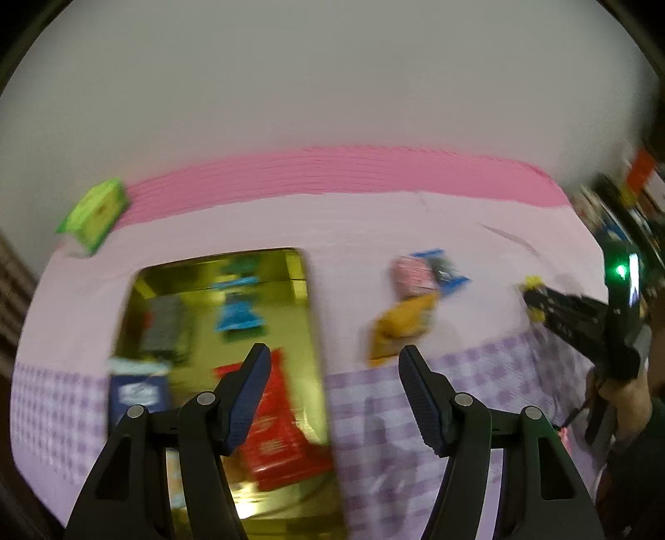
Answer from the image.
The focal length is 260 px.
Query: Can you see the yellow packet?
Result: Yep.
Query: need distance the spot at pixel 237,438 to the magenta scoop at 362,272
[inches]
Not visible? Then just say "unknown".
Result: unknown
Query: What's the distance to the gold tin at 299,266 from the camera position (inches)? Not visible? Then just say "unknown".
Result: 9.2 in.
Query: Need depth of the spot at pixel 537,346 from the camera. [inches]
Result: 8.3 in.
